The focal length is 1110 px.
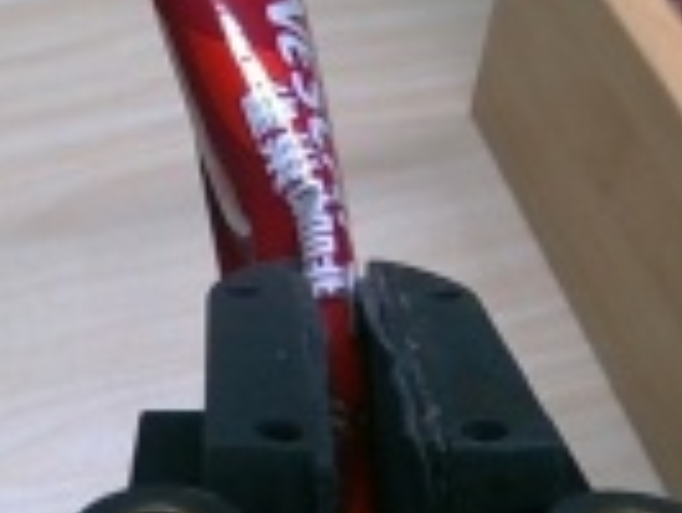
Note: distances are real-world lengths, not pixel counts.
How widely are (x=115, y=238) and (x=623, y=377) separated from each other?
0.127 metres

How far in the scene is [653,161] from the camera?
22.5 cm

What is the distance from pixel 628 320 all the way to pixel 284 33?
0.158 meters

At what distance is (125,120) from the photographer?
30.5 centimetres

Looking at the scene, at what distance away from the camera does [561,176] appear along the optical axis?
0.265m

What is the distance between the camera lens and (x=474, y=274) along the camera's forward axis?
0.279m

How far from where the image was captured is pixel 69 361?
0.255m

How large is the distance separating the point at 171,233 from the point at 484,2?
0.419ft

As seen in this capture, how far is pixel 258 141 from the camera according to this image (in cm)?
10.1

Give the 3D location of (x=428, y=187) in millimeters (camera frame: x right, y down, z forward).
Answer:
(22, -18, 296)

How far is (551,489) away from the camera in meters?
0.078

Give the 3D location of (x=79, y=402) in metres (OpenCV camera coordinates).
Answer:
(-0.060, 0.033, 0.248)

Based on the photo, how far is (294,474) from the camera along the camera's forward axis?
0.245 feet

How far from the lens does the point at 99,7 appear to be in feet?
1.093

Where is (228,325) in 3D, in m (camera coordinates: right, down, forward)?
(-0.009, 0.006, 0.089)
